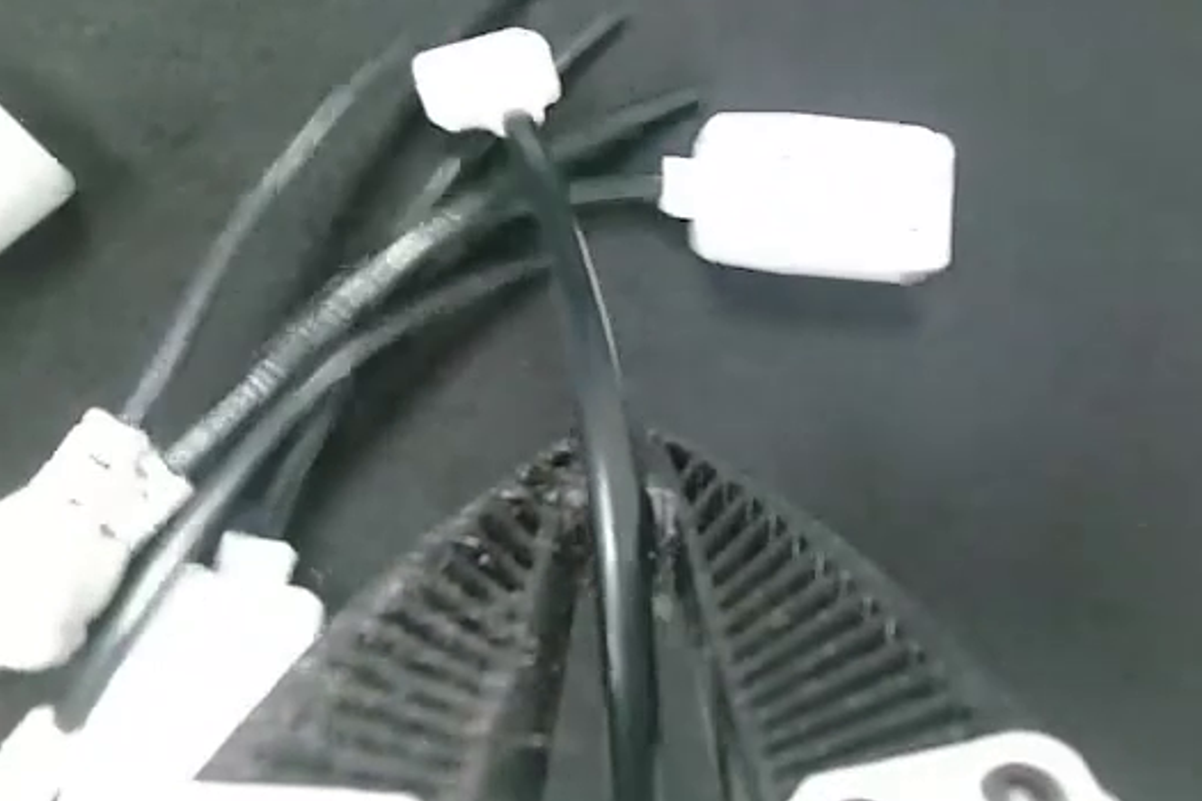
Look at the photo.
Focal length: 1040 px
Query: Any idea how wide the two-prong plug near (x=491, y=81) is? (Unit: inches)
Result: roughly 1.0 in
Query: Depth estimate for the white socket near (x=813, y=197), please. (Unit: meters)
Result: roughly 0.205 m
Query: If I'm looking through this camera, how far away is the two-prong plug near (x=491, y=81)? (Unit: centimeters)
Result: roughly 18.9 cm
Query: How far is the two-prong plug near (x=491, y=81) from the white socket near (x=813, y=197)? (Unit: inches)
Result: roughly 2.6 in
